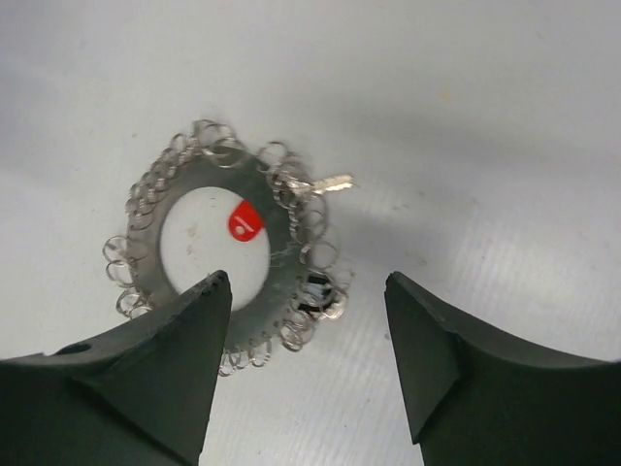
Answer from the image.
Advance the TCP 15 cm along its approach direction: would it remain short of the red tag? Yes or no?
No.
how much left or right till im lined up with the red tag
4.3 cm left.
